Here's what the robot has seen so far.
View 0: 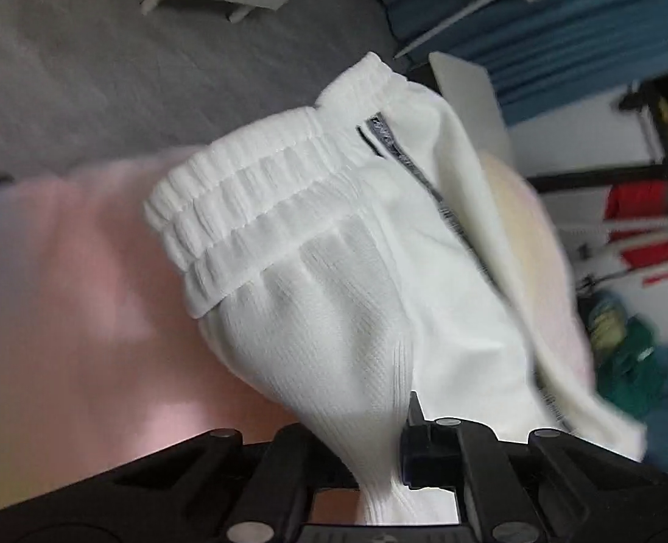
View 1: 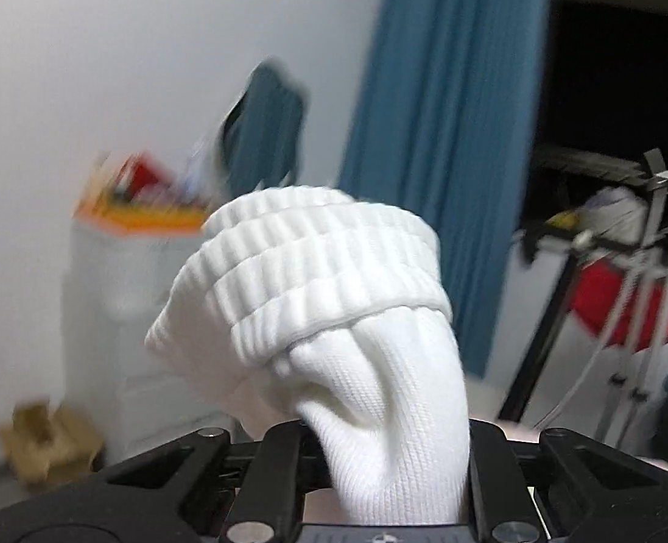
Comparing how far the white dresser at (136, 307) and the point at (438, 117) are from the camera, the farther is the point at (438, 117).
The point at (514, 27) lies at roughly 5.8 ft from the camera.
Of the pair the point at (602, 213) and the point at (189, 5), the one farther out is the point at (602, 213).
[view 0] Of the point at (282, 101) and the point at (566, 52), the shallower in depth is the point at (282, 101).
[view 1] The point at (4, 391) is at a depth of 4.0 ft.
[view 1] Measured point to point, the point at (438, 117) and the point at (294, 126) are 2.2 ft apart.
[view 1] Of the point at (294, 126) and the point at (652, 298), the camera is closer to the point at (652, 298).
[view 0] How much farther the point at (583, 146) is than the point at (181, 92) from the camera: 2.1 ft.
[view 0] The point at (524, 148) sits 6.3 ft from the camera.
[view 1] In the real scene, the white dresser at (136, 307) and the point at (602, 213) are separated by 6.2 ft, point to point.
